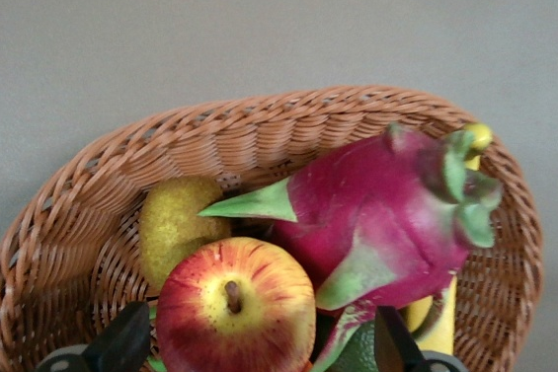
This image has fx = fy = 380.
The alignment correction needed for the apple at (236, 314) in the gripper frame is 0.4 inches to the left and 0.4 inches up.
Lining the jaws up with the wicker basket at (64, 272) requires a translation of 4.4 inches to the left and 0.4 inches up.
